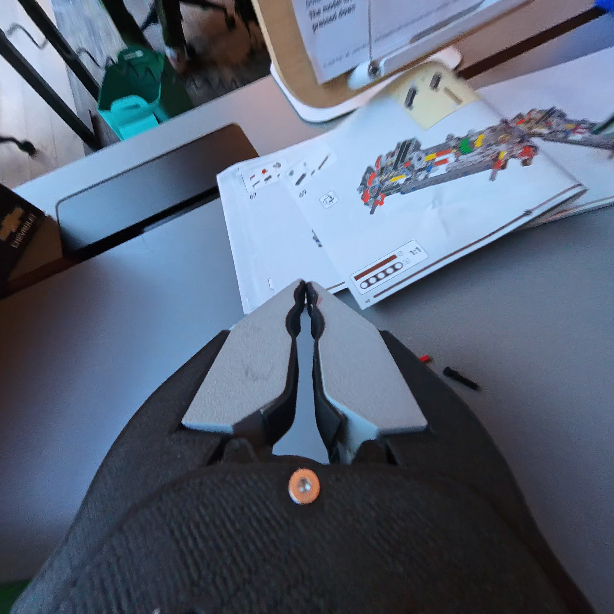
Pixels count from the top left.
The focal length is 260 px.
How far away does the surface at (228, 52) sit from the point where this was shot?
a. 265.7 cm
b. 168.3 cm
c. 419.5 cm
b. 168.3 cm
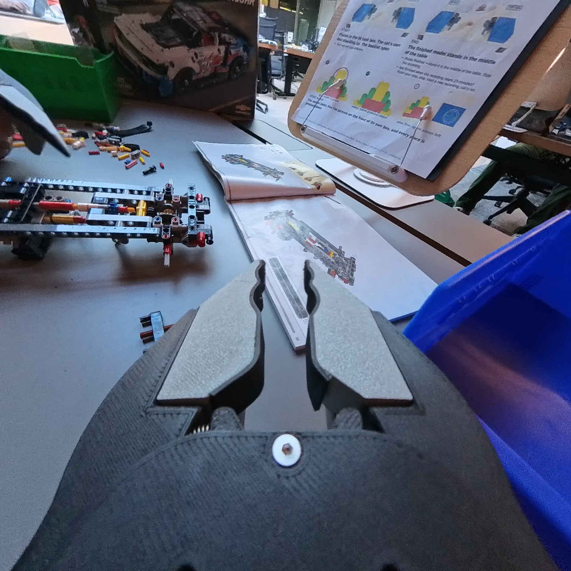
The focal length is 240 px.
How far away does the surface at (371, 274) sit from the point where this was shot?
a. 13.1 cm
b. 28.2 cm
b. 28.2 cm
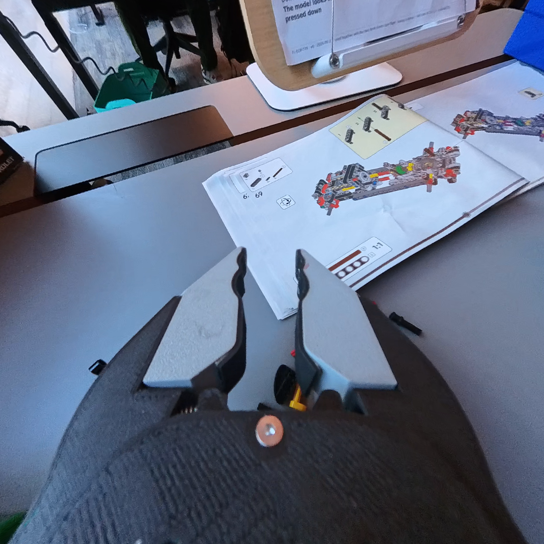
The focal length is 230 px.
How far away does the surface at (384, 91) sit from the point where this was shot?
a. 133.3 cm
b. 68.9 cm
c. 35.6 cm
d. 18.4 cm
c. 35.6 cm
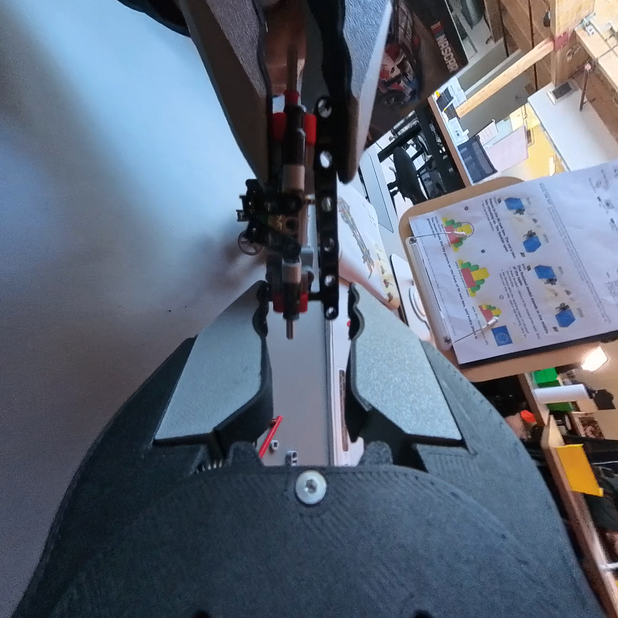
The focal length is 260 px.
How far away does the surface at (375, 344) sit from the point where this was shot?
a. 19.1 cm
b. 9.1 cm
b. 9.1 cm
